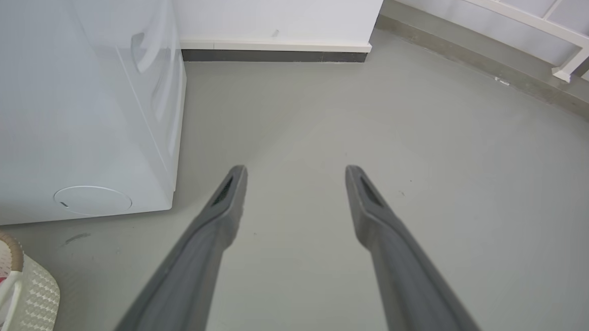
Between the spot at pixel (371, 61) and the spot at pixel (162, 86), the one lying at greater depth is the spot at pixel (371, 61).
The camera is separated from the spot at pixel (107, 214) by 46 centimetres.
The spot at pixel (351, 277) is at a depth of 49 centimetres.
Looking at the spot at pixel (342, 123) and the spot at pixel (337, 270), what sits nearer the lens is the spot at pixel (337, 270).
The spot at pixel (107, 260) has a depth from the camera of 45 centimetres.
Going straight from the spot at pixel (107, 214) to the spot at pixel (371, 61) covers 102 centimetres.
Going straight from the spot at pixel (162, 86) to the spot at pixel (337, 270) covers 51 centimetres.
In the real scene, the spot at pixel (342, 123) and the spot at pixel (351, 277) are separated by 44 centimetres, point to point.
